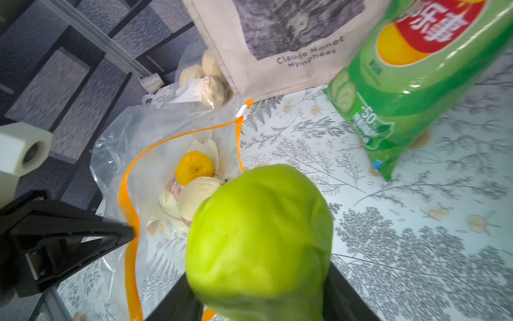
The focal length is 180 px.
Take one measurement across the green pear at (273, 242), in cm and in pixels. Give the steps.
Physical span ~ 6.1 cm
Edge pixels: (187, 242), (332, 242)
Span in the image = 332 - 187 = 145 px
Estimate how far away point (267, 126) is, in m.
0.355
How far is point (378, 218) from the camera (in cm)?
20.8
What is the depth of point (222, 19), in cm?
28.9
